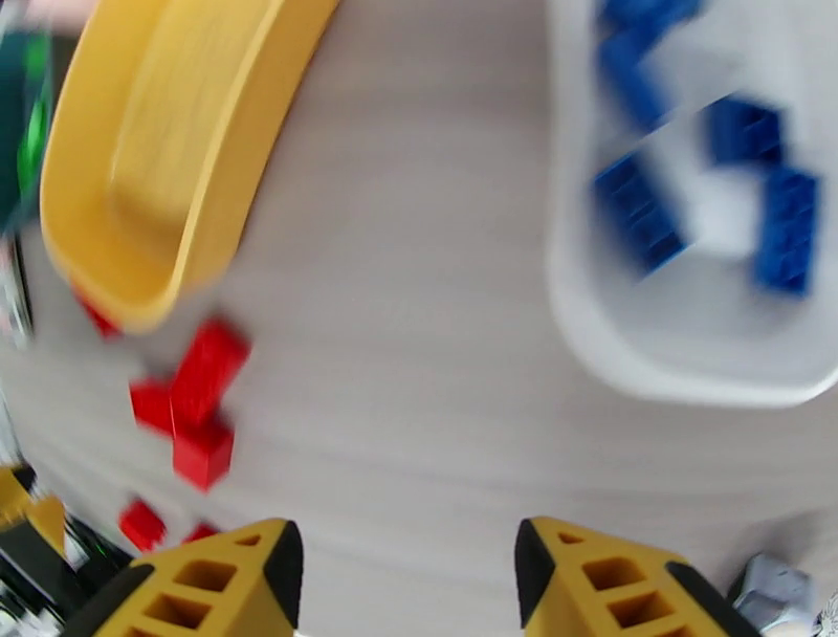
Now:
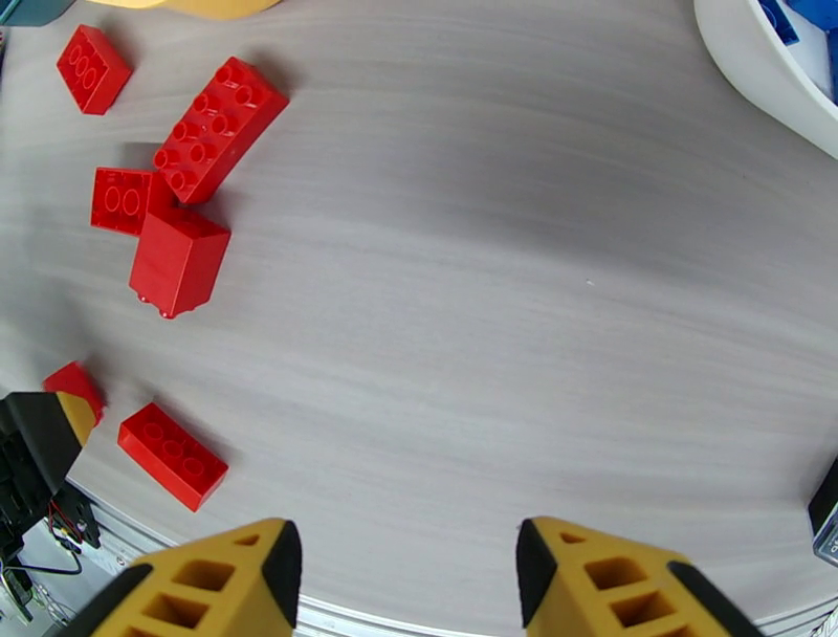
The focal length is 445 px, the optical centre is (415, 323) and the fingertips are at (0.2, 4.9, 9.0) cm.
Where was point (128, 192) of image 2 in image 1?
[156, 404]
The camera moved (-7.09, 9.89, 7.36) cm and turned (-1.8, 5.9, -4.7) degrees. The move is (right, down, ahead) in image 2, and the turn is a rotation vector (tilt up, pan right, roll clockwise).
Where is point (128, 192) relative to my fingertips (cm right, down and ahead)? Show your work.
In image 1: (156, 404)
Lens distortion: too large to triangulate
Depth: about 17.3 cm
Right of the camera: about -14.1 cm
Down from the camera: about -6.4 cm
From the fingertips = (right, down, depth) - fingertips = (-14.1, -6.4, 17.3) - (0.2, 4.9, 9.0) = (-14.3, -11.3, 8.3) cm
Would the fingertips close on that exact spot? no
